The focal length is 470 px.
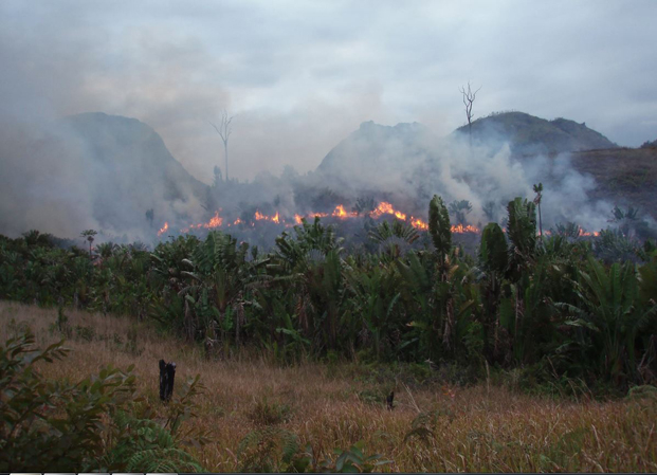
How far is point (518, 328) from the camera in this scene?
7688 millimetres

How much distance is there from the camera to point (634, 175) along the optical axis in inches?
2221

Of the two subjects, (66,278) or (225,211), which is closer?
(66,278)

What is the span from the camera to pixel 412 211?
68688 mm

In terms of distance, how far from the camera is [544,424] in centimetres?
379

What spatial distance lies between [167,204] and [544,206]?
53.5 m

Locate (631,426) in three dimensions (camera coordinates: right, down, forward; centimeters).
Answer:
(218, 136, 340)

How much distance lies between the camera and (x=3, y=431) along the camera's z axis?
2246 millimetres

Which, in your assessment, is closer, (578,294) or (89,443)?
(89,443)

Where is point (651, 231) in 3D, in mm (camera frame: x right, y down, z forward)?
(27946, -550, 40875)

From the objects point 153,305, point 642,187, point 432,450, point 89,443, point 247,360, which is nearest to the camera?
point 89,443

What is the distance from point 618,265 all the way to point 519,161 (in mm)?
76143

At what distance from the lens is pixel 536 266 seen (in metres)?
7.73

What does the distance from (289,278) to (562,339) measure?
18.3ft

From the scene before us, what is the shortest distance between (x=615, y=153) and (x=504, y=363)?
71.8m

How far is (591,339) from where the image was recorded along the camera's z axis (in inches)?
287

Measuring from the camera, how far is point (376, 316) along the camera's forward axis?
9.26 meters

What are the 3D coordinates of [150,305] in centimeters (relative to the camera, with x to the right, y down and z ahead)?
(-505, 192, 1340)

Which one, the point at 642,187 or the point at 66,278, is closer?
the point at 66,278

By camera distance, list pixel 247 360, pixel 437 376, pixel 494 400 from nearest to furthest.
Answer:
pixel 494 400 → pixel 437 376 → pixel 247 360

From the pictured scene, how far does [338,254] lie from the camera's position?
10.3 m

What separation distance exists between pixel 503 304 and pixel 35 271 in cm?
1829

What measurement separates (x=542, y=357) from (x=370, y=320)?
3120 millimetres
